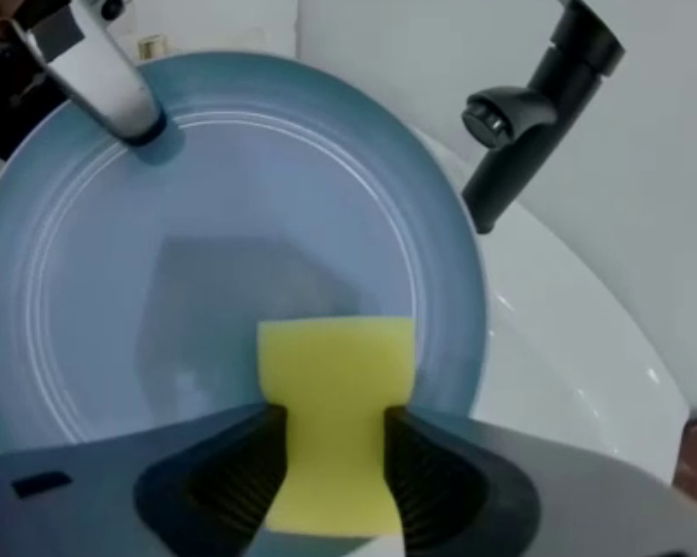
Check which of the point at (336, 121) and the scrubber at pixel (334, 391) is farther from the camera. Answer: The point at (336, 121)
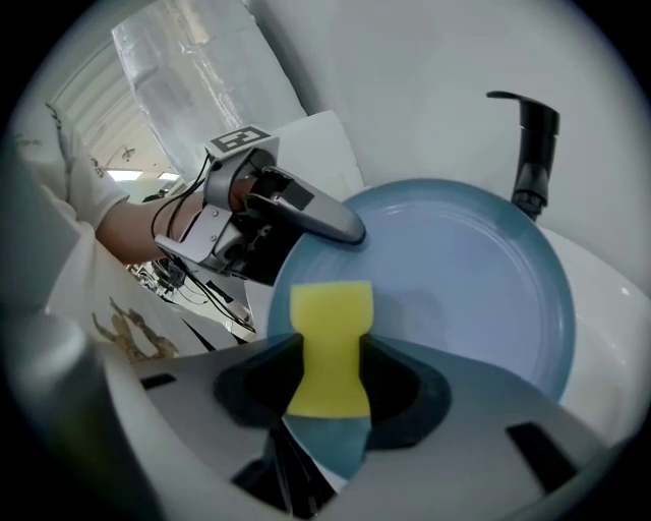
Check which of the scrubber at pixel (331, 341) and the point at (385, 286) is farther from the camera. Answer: The point at (385, 286)
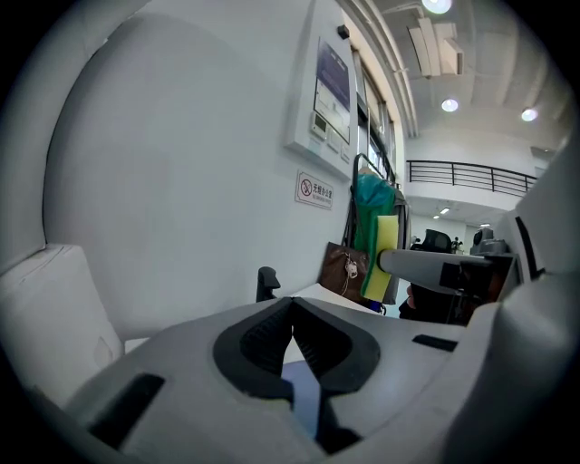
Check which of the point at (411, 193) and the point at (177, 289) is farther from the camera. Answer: The point at (411, 193)
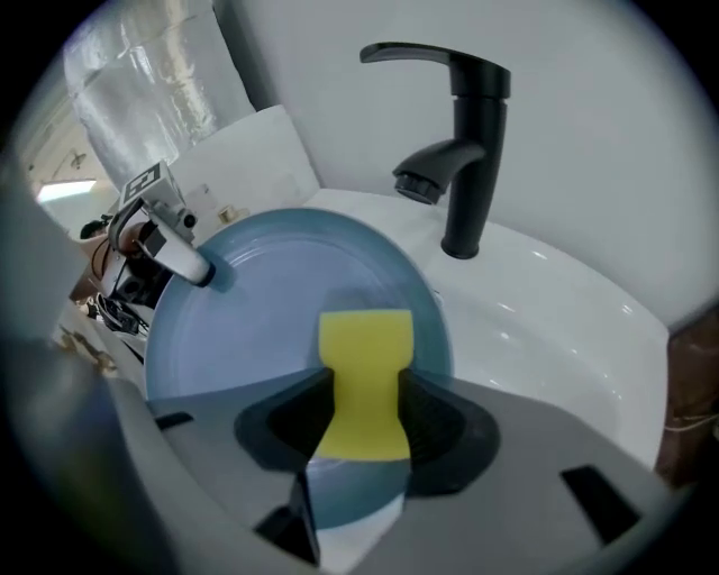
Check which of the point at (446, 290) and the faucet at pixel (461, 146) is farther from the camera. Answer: The point at (446, 290)
